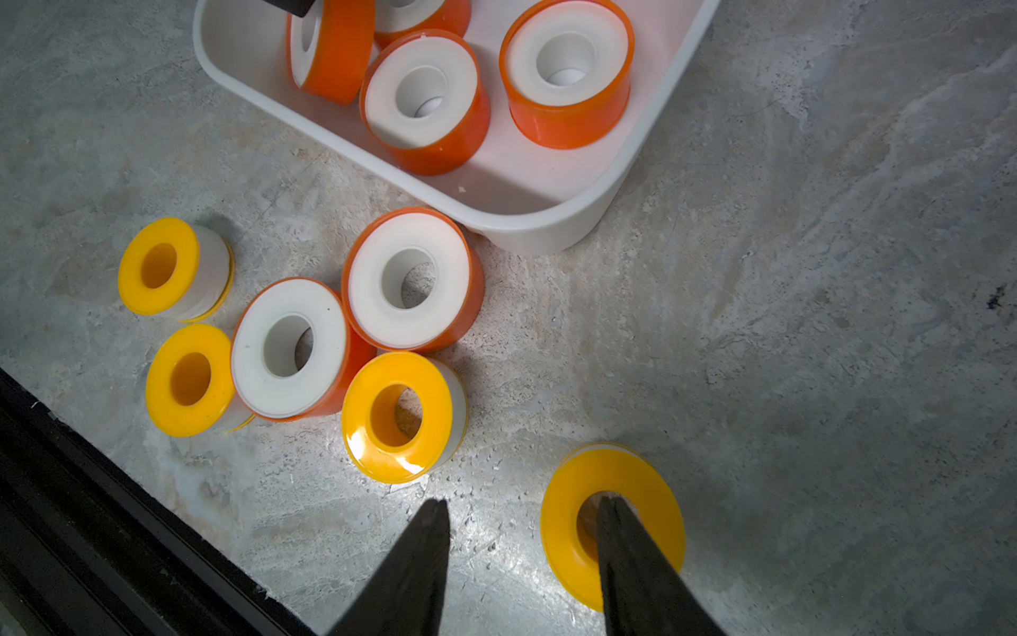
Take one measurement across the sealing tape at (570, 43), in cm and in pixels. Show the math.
Physical size: about 6.5 cm
Edge pixels: (501, 74), (629, 74)
Size in the image = 629 - 501 = 128 px
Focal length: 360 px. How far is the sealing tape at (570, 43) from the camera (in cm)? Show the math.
Distance from the camera = focal length * physical size / size in the image = 360 * 6.5 / 128 = 18.3 cm
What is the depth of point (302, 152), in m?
0.24
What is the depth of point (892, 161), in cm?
17.3
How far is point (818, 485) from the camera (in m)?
0.15
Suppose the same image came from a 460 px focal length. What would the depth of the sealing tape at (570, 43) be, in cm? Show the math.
Distance from the camera = focal length * physical size / size in the image = 460 * 6.5 / 128 = 23.4 cm
